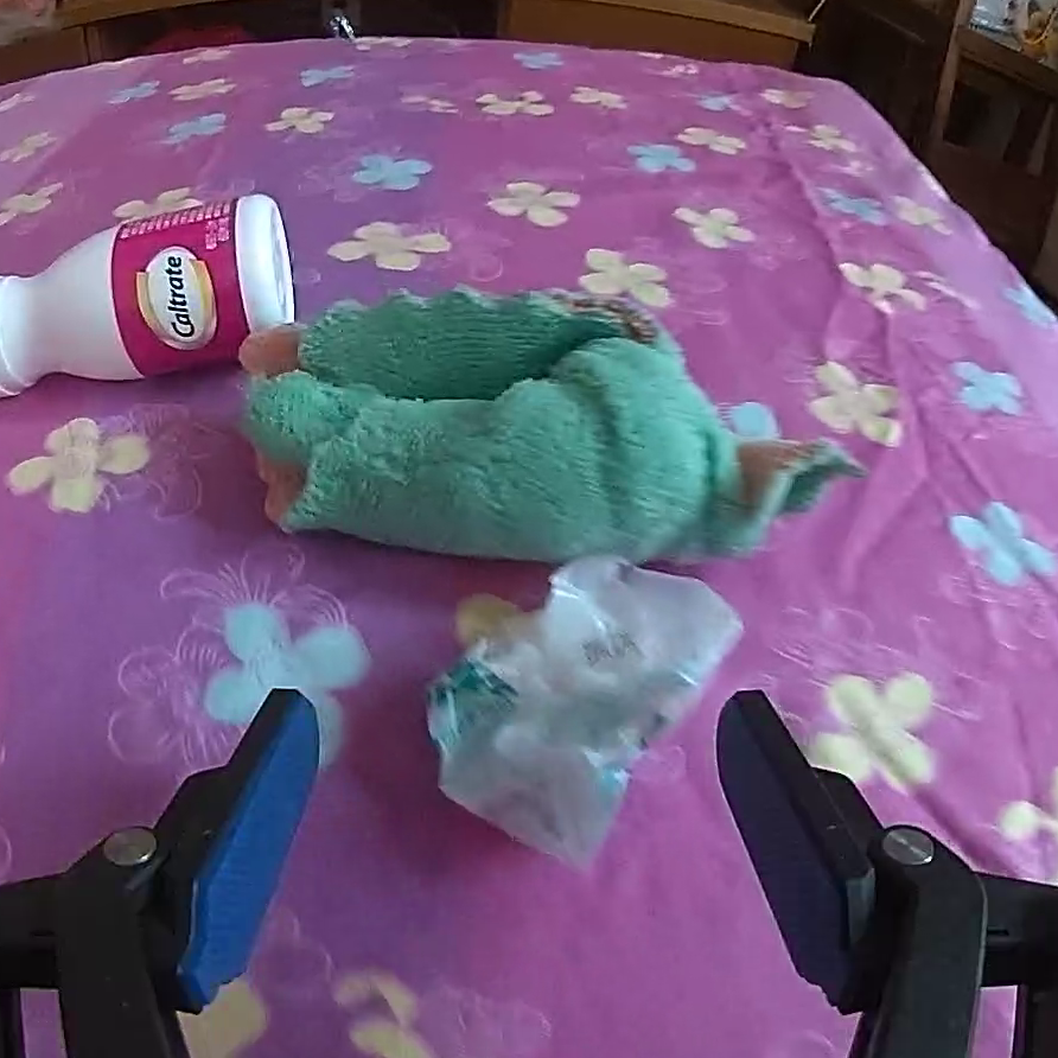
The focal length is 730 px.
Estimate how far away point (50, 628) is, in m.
0.151
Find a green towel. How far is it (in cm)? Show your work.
Pixel: (477, 426)
Endpoints: (542, 560), (564, 296)
Apparent size = sqrt((564 - 542)^2 + (560 - 296)^2) = 265 px
True size: about 6.0 cm
Distance = focal length * true size / apparent size = 730 * 6.0 / 265 = 16.5 cm
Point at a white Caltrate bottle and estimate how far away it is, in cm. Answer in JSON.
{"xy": [160, 292], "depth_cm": 17.4}
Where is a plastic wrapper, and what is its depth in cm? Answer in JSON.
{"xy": [543, 720], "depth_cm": 12.5}
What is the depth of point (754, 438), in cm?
21.4
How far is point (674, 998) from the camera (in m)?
0.116
